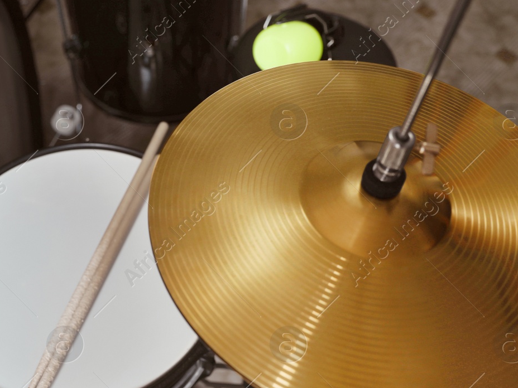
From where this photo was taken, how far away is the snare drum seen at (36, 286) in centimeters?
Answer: That's 70.3cm.
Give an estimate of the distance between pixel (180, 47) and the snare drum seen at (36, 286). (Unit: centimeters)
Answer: 47.8cm
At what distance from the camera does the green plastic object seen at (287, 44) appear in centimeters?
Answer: Roughly 86.5cm from the viewpoint.
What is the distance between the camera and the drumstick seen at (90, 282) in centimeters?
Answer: 68.0cm or so.
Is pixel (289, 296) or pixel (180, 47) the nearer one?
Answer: Going with pixel (289, 296).
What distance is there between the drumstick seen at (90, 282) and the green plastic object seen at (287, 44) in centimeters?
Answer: Around 42.5cm.
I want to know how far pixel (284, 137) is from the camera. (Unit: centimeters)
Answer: Approximately 51.3cm.
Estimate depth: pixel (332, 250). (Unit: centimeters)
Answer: About 46.4cm.
